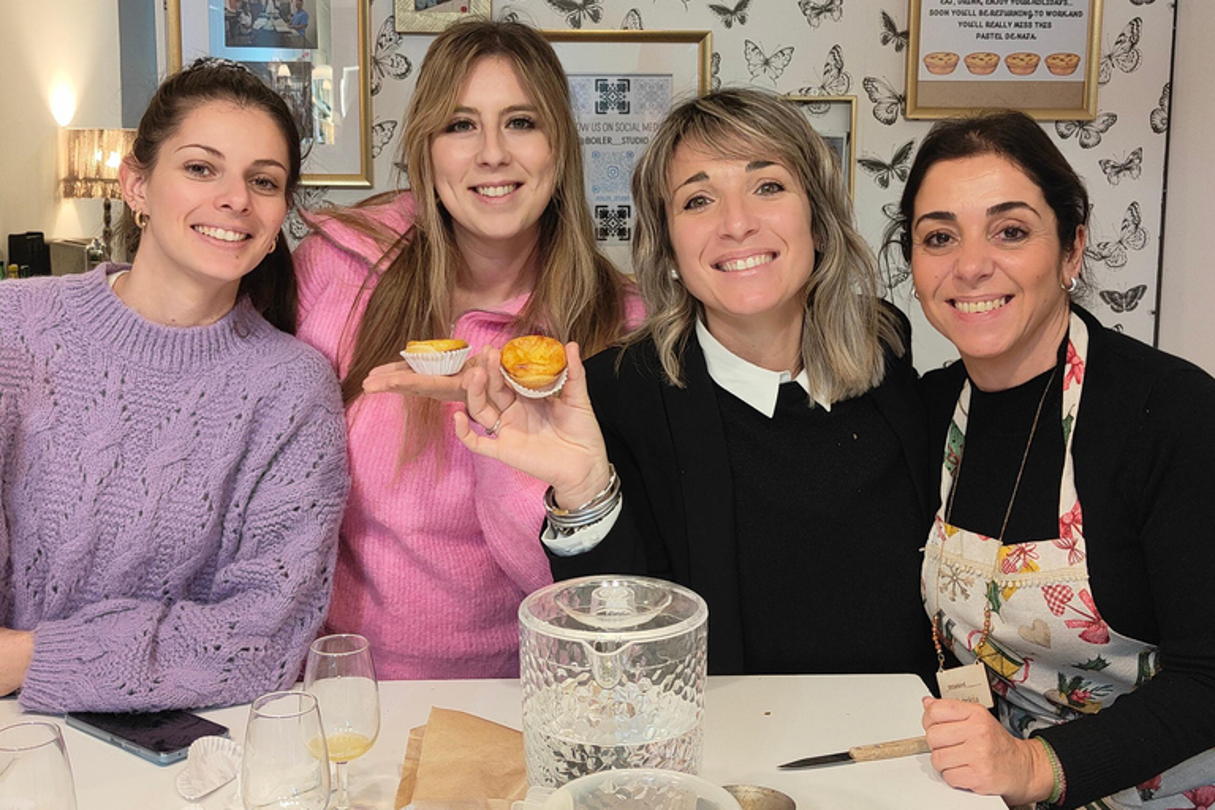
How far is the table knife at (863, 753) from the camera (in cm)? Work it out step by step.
Edges: (778, 767), (928, 744)
Actual size across the view ≈ 19.3 cm
Size in pixels = √((928 − 778)² + (767 − 744)²) = 152 px
Focal length ≈ 1050 px
Depth = focal length × actual size ÷ size in pixels = 1050 × 19.3 ÷ 152 = 133.3 cm
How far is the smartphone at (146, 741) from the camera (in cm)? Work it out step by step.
Edges: (83, 732), (227, 728)
Actual size across the view ≈ 19.6 cm
Size in pixels = √((227 − 83)² + (732 − 728)²) = 144 px
Depth = focal length × actual size ÷ size in pixels = 1050 × 19.6 ÷ 144 = 142.9 cm
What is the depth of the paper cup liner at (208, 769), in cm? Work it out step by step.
Edges: (176, 776), (239, 776)
Actual size across the view ≈ 7.7 cm
Size in pixels = 239 − 176 = 63 px
Depth = focal length × actual size ÷ size in pixels = 1050 × 7.7 ÷ 63 = 128.3 cm
